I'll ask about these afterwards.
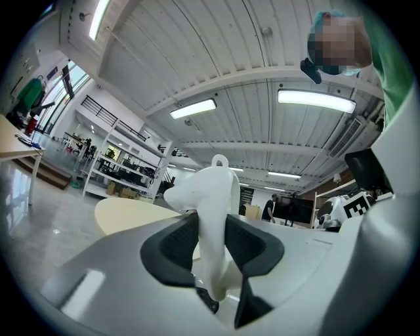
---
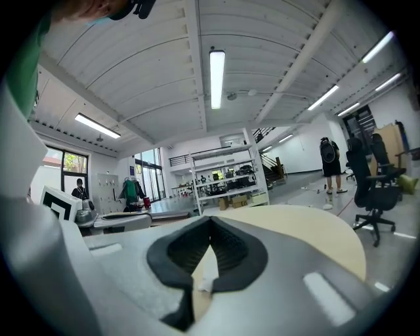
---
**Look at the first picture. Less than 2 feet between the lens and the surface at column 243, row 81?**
No

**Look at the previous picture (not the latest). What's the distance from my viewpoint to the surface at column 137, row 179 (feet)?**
14.3 feet

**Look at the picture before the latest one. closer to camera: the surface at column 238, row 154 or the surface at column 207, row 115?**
The surface at column 207, row 115

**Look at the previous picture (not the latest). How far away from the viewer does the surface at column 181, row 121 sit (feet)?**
9.3 feet

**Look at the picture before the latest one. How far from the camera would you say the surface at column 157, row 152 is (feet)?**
9.8 feet

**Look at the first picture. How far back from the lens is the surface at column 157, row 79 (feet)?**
5.1 feet

